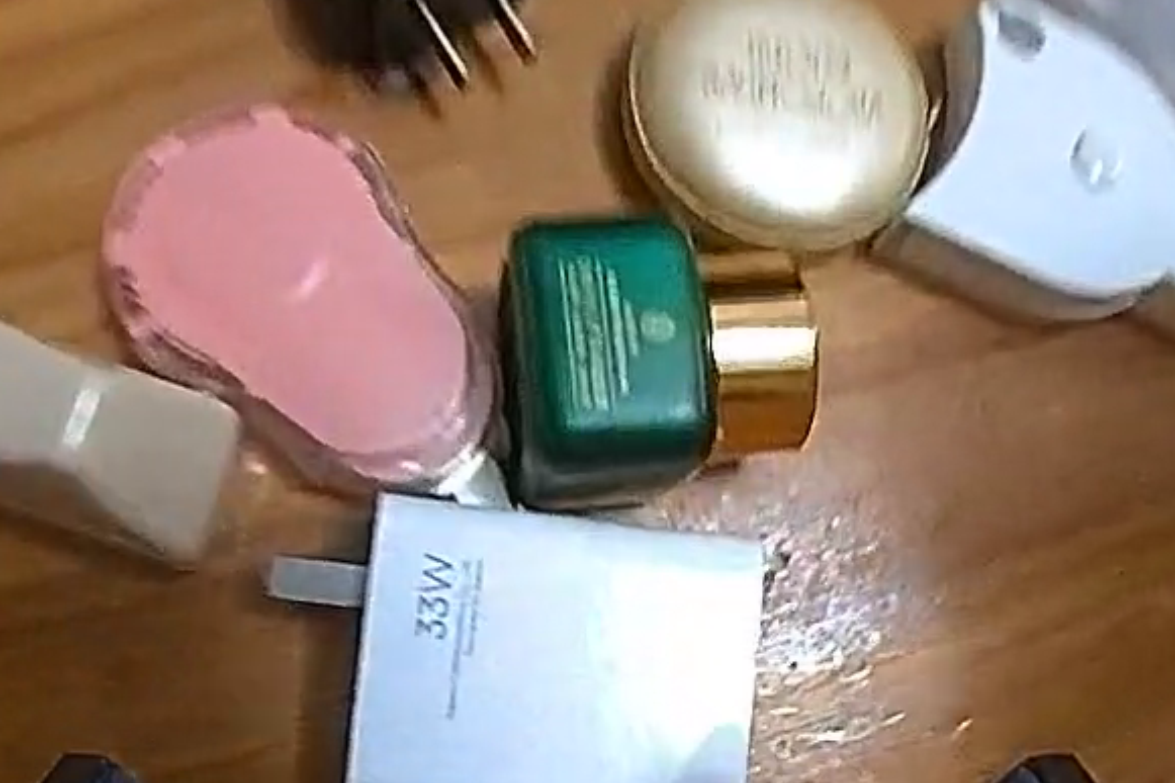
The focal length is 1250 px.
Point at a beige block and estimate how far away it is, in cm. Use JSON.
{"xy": [39, 425], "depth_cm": 14.6}
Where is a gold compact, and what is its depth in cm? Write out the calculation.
Pixel: (777, 106)
Edge pixels: (624, 75), (929, 139)
Size in the image = sqrt((929 - 624)^2 + (139 - 75)^2) = 312 px
Physical size ≈ 5.2 cm
Depth = focal length * physical size / size in the image = 1250 * 5.2 / 312 = 20.8 cm
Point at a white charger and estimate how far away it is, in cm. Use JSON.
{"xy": [555, 688], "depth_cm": 16.3}
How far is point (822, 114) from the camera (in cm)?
19.5
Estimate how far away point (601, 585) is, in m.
0.166
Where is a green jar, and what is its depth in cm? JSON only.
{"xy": [621, 365], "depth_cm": 16.2}
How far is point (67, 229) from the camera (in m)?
0.195
